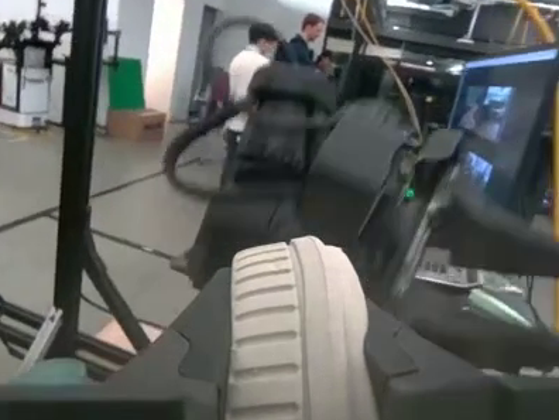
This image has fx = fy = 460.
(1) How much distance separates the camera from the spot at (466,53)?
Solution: 580.4 cm.
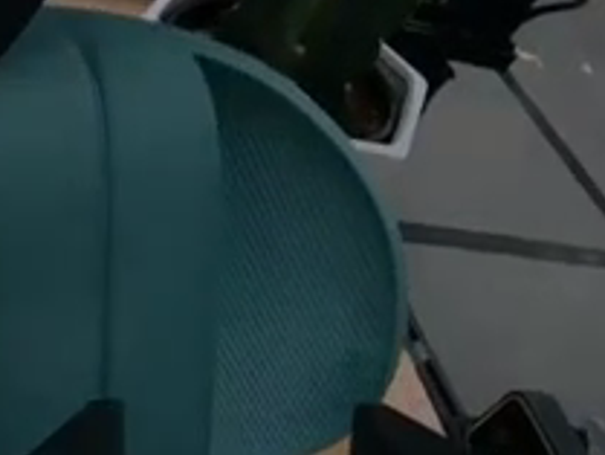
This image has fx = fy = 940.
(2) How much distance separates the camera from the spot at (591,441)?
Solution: 198.8 cm.
